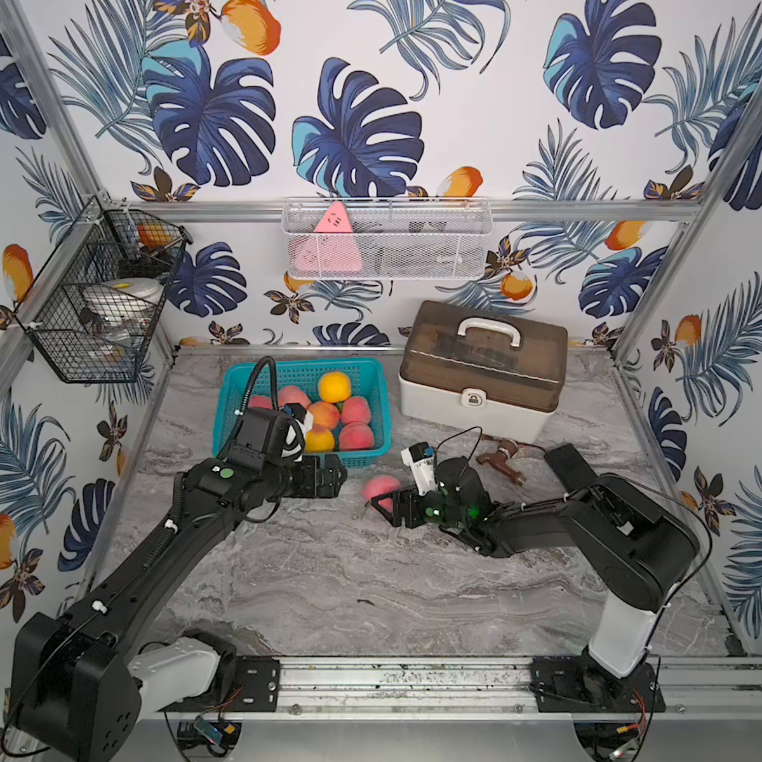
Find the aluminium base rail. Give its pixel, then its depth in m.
(251, 688), 0.747 m
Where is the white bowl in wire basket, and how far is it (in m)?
(129, 303), 0.814 m
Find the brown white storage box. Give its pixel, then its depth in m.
(496, 372), 0.913 m
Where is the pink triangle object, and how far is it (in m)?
(337, 251), 0.890 m
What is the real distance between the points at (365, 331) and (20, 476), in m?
0.785
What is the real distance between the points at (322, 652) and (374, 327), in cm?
75.9
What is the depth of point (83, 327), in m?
0.846
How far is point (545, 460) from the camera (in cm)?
102.7
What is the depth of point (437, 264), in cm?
91.5
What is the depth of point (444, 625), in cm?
82.3
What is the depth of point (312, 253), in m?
0.894
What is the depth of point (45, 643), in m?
0.399
